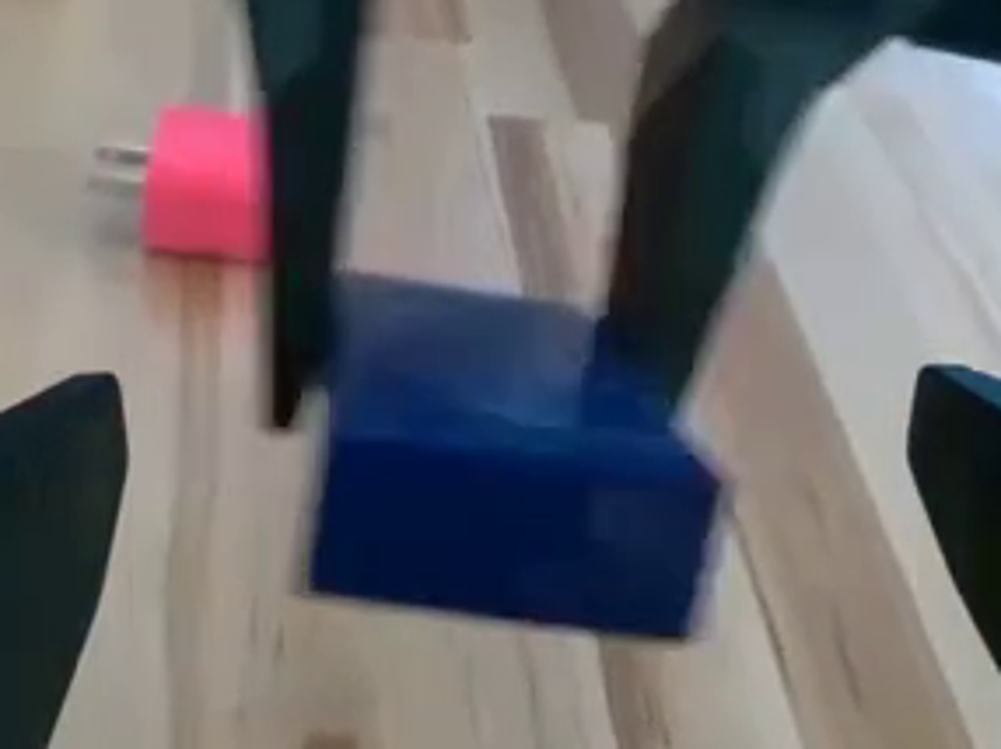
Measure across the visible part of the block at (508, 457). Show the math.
Real size ≈ 3.3 cm
Edges: (326, 431), (718, 487)
Size in the image = √((718 - 326)² + (487 - 431)²) = 396 px
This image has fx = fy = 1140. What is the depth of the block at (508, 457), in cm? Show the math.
Depth = focal length · real size / size in the image = 1140 · 3.3 / 396 = 9.5 cm
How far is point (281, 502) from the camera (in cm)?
27.7
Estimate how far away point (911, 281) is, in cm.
37.9
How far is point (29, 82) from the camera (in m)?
0.365
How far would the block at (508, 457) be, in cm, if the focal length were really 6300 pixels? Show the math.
Depth = focal length · real size / size in the image = 6300 · 3.3 / 396 = 52.5 cm
